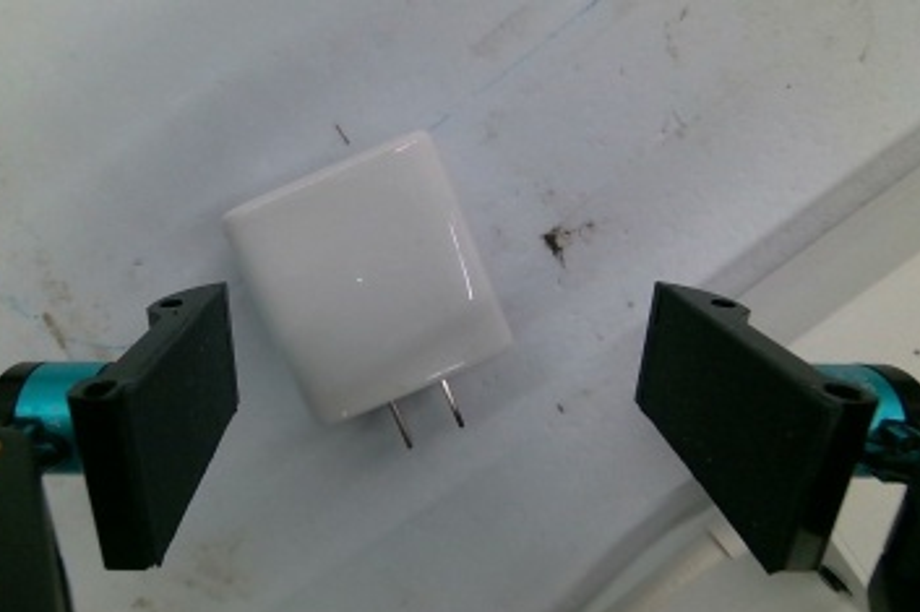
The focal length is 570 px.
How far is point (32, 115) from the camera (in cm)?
12.8
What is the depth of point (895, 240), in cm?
13.4
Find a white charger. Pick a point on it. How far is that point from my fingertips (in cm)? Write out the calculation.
Where the fingertips would meet: at (439, 322), depth ~ 11.2 cm
White charger: at (355, 251), depth ~ 13.3 cm
Ahead = object depth - fingertip depth = 13.3 - 11.2 = 2.1 cm
Right of the fingertips ~ -1.8 cm
Down from the fingertips ~ -1.6 cm
Distance = sqrt(ahead**2 + right**2 + down**2) = sqrt(2.1**2 + (-1.8)**2 + (-1.6)**2) = 3.2 cm
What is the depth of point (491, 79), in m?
0.130
